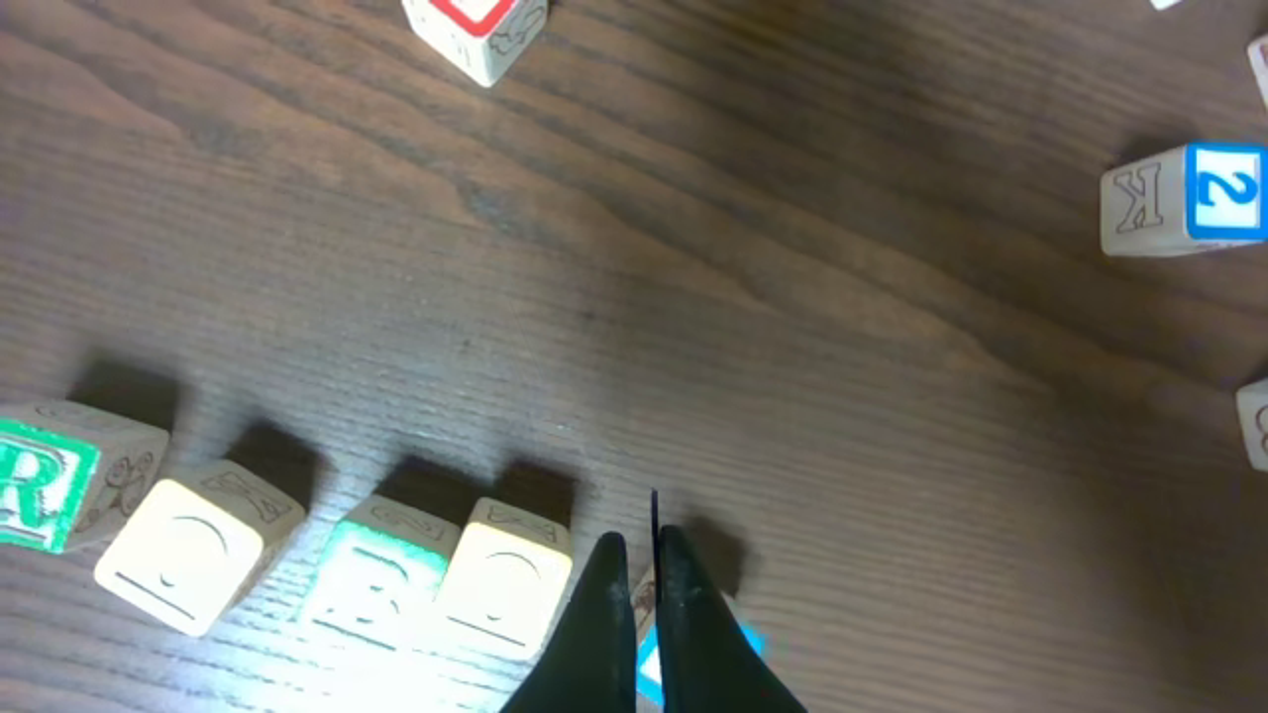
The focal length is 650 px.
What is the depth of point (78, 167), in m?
0.18
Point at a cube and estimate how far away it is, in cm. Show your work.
Location: (1181, 199)
Edges: (1184, 147), (1184, 254)
Size in pixels = 254 - 147 = 107 px
True size ~ 3.3 cm
Depth = focal length * true size / size in pixels = 650 * 3.3 / 107 = 20.0 cm
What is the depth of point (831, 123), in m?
0.21
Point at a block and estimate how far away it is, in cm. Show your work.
Location: (201, 543)
Edges: (143, 501), (252, 583)
Size in pixels = sqrt((252 - 143)**2 + (583 - 501)**2) = 136 px
True size ~ 3.3 cm
Depth = focal length * true size / size in pixels = 650 * 3.3 / 136 = 15.8 cm
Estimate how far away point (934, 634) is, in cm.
21.5
